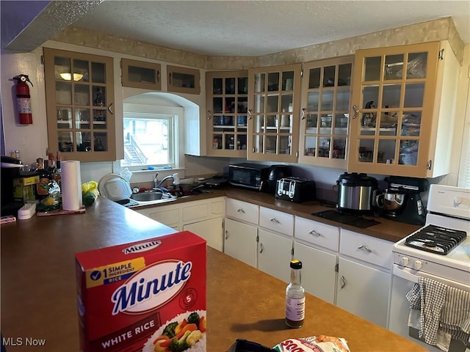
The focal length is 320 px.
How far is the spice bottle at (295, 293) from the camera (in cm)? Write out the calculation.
Endpoints: (295, 259), (295, 328)
Physical size ≈ 19.4 cm
Size in the image = 328 - 259 = 69 px
Distance = focal length * physical size / size in the image = 320 * 19.4 / 69 = 90.0 cm
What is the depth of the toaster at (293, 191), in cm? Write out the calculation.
Endpoints: (275, 187), (316, 193)
Physical size ≈ 37.2 cm
Size in the image = sqrt((316 - 275)^2 + (193 - 187)^2) = 41 px
Distance = focal length * physical size / size in the image = 320 * 37.2 / 41 = 290.3 cm
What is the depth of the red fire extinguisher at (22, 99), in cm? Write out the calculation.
Endpoints: (21, 74), (27, 125)
Physical size ≈ 36.3 cm
Size in the image = sqrt((27 - 21)^2 + (125 - 74)^2) = 51 px
Distance = focal length * physical size / size in the image = 320 * 36.3 / 51 = 227.8 cm
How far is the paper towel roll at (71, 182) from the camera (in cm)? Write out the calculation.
Endpoints: (70, 160), (72, 211)
Physical size ≈ 31.6 cm
Size in the image = sqrt((72 - 70)^2 + (211 - 160)^2) = 51 px
Distance = focal length * physical size / size in the image = 320 * 31.6 / 51 = 198.3 cm
